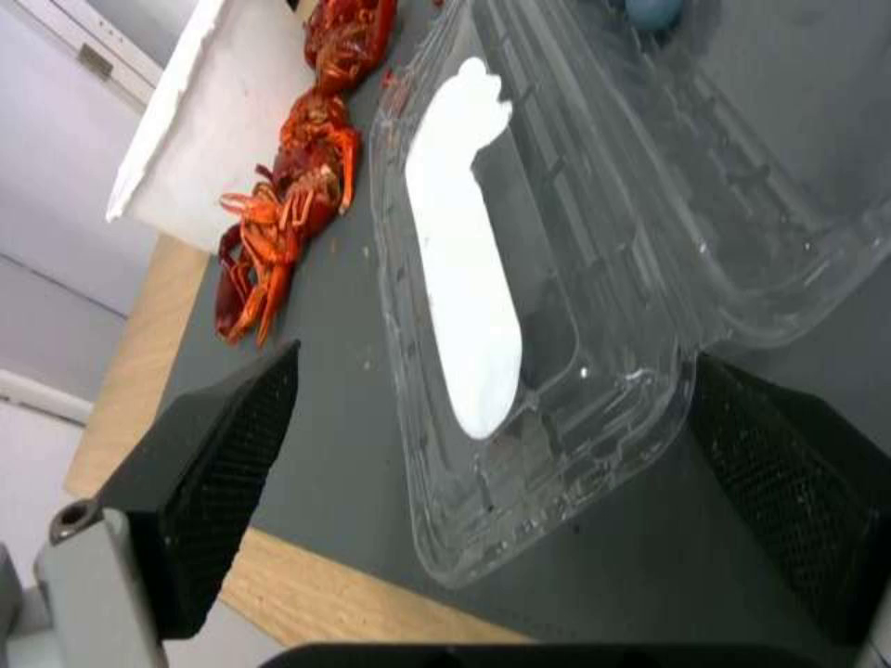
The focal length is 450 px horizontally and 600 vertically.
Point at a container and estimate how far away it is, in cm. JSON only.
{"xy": [685, 182], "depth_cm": 13.4}
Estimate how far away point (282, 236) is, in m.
0.313
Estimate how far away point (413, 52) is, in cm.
29.4
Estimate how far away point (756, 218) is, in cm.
11.9
